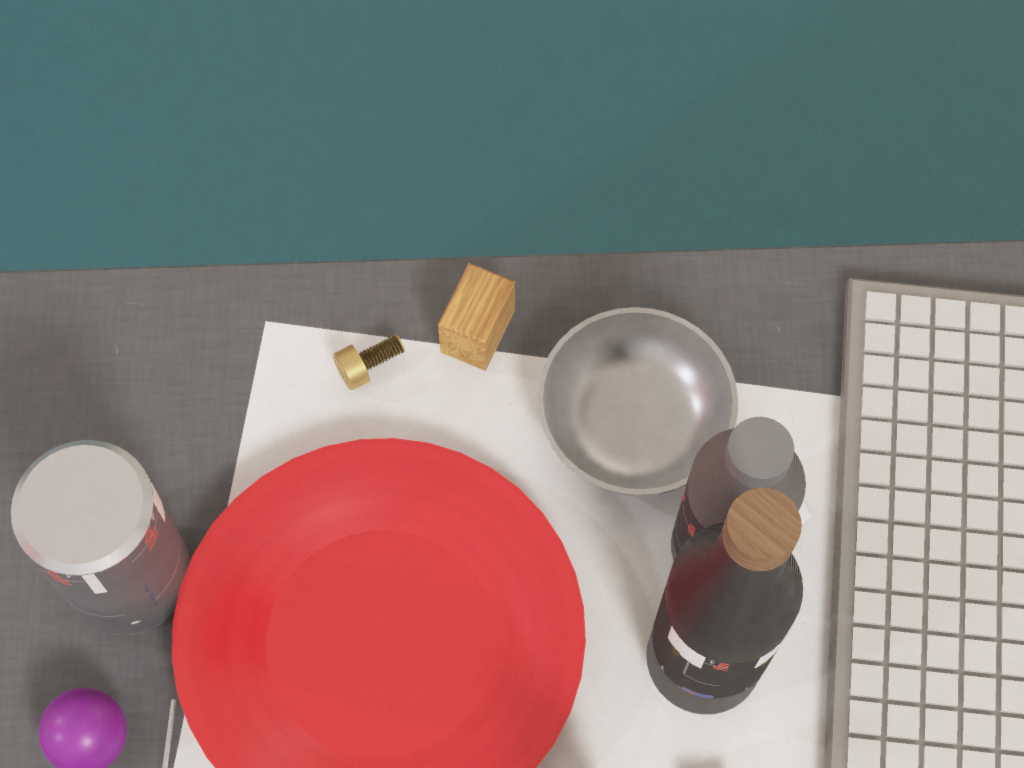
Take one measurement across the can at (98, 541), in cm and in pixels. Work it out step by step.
Actual size ~ 6.5 cm
Endpoints: (50, 582), (156, 493)
Apparent size = sqrt((156 - 50)**2 + (582 - 493)**2) = 138 px
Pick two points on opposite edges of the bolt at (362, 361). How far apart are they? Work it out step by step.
Actual size ~ 3.9 cm
Endpoints: (339, 373), (401, 342)
Apparent size = sqrt((401 - 339)**2 + (373 - 342)**2) = 69 px
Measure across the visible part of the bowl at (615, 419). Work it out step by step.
Actual size ~ 10.3 cm
Endpoints: (573, 471), (695, 326)
Apparent size = sqrt((695 - 573)**2 + (471 - 326)**2) = 189 px
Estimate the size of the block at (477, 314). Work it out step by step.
Actual size ~ 5.2 cm
Endpoints: (457, 358), (496, 275)
Apparent size = sqrt((496 - 457)**2 + (358 - 275)**2) = 92 px
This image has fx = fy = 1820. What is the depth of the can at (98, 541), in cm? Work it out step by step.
Depth = focal length * actual size / apparent size = 1820 * 6.5 / 138 = 85.7 cm
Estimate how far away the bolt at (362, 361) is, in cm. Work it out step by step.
Depth = focal length * actual size / apparent size = 1820 * 3.9 / 69 = 102.9 cm
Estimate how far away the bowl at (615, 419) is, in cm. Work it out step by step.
Depth = focal length * actual size / apparent size = 1820 * 10.3 / 189 = 99.2 cm
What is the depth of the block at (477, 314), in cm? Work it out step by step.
Depth = focal length * actual size / apparent size = 1820 * 5.2 / 92 = 102.9 cm
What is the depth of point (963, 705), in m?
0.92
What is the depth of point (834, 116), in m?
1.89
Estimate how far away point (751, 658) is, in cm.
82.2
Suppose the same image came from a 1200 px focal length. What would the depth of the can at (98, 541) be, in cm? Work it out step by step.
Depth = focal length * actual size / apparent size = 1200 * 6.5 / 138 = 56.5 cm
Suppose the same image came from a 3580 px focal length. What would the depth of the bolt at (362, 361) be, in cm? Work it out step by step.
Depth = focal length * actual size / apparent size = 3580 * 3.9 / 69 = 202.3 cm
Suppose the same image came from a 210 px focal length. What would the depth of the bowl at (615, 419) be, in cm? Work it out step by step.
Depth = focal length * actual size / apparent size = 210 * 10.3 / 189 = 11.4 cm
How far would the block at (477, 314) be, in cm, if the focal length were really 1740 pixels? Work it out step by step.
Depth = focal length * actual size / apparent size = 1740 * 5.2 / 92 = 98.3 cm
